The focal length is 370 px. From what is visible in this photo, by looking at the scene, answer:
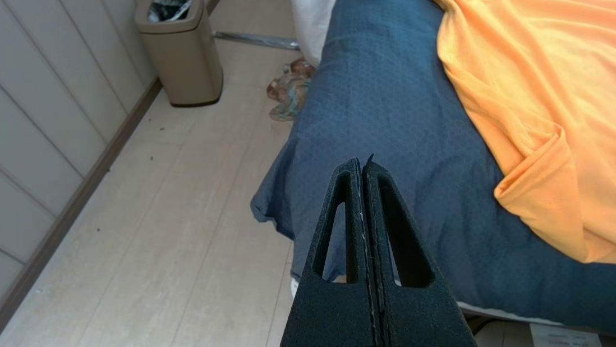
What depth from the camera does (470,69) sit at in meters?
0.377

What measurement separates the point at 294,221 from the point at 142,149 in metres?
0.917

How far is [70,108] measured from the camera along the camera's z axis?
1.018 m

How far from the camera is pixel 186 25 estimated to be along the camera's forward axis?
42.25 inches

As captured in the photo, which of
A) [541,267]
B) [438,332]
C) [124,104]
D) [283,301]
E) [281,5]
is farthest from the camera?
[281,5]

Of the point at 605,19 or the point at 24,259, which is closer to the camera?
the point at 605,19

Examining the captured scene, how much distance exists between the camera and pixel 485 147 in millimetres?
352

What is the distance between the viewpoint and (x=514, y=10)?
1.417 feet

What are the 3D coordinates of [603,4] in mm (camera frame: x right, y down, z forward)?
(366, -209, 435)

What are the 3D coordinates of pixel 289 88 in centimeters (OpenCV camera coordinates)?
(-6.2, -29.7, 129.4)

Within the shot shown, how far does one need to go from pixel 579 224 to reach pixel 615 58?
18.6 centimetres

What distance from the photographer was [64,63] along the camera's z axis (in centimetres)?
98.3

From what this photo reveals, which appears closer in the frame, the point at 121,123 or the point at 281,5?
the point at 121,123

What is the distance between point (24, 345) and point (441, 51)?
107.6 cm

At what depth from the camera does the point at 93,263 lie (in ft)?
3.220

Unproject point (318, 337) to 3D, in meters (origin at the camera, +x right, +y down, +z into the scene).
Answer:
(0.002, 0.032, 0.070)

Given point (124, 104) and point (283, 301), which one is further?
point (124, 104)

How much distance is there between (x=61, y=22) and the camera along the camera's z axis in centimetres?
96.0

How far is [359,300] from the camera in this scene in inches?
3.05

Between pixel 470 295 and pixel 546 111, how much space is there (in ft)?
0.767

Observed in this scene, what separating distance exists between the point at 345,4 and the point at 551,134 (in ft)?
1.029

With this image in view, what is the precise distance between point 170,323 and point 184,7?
91.4cm

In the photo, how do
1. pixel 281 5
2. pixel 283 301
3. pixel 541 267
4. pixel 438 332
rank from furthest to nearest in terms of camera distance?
pixel 281 5, pixel 283 301, pixel 541 267, pixel 438 332
